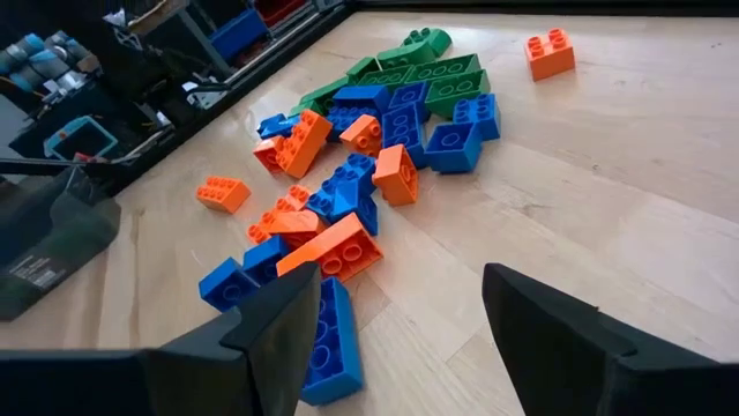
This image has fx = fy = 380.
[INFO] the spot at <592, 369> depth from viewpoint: 6.4cm.
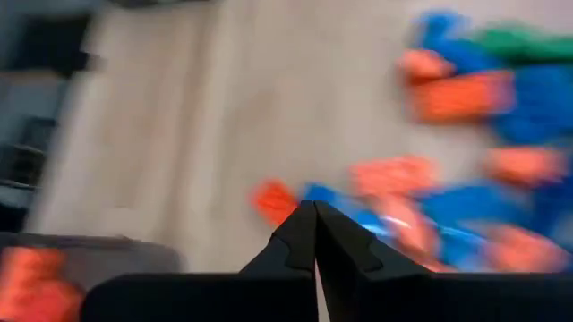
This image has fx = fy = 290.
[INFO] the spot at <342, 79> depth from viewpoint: 32.6cm.
